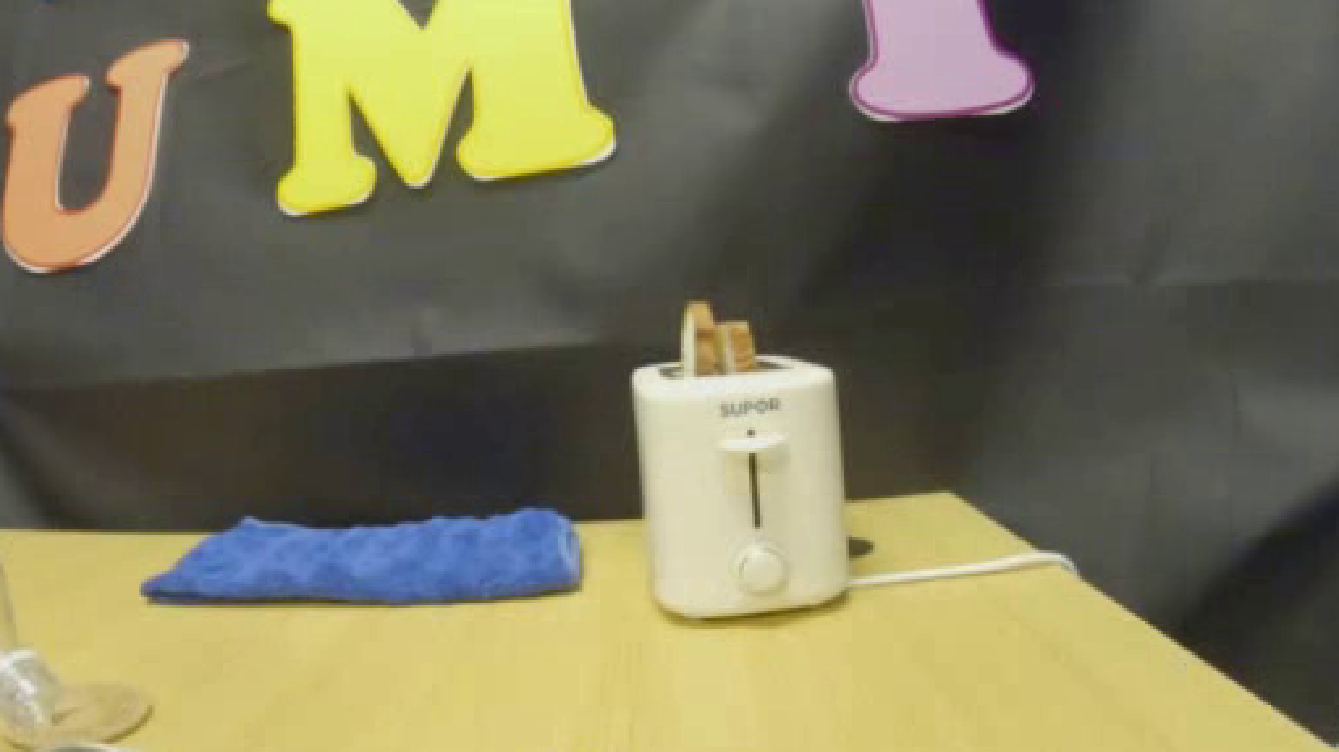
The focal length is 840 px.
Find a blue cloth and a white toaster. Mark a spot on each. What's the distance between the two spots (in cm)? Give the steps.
Blue cloth: at (501, 556), depth: about 64.2 cm
White toaster: at (735, 425), depth: about 48.5 cm
Gap across the image: about 19.8 cm
Depth gap = 64.2 - 48.5 = 15.7 cm
Total distance = sqrt(gap across the image^2 + depth gap^2) = sqrt(19.8^2 + 15.7^2) = 25.3 cm
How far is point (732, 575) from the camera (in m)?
0.495
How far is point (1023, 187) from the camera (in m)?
0.612
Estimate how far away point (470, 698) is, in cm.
42.0
